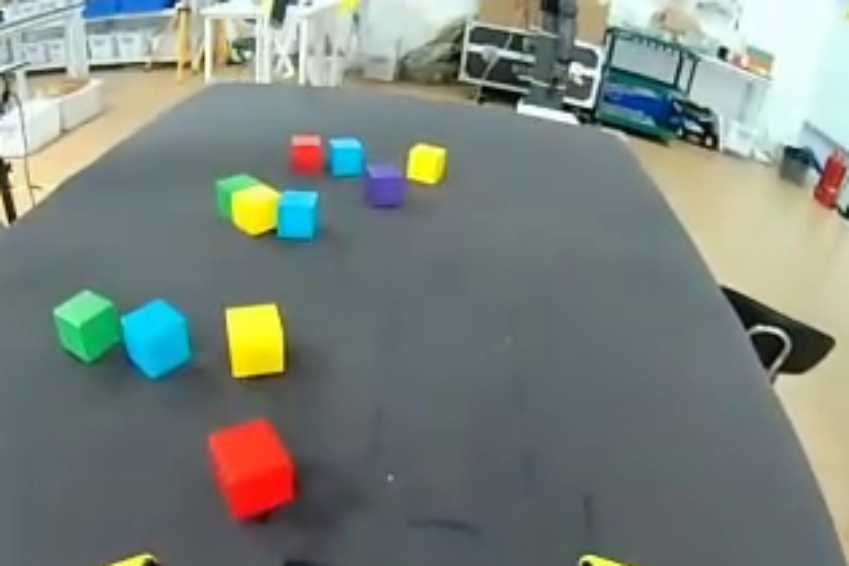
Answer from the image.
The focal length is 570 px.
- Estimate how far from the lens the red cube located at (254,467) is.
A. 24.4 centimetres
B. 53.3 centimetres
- A
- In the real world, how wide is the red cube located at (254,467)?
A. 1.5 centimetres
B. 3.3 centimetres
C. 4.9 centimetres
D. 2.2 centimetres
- B
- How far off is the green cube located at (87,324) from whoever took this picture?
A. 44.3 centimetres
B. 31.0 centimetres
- B
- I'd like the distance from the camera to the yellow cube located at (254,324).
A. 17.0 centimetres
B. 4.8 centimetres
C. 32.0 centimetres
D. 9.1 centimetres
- C
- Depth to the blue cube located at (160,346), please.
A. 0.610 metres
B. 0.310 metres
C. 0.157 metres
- B
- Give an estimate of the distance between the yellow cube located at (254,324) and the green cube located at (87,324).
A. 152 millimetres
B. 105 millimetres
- B
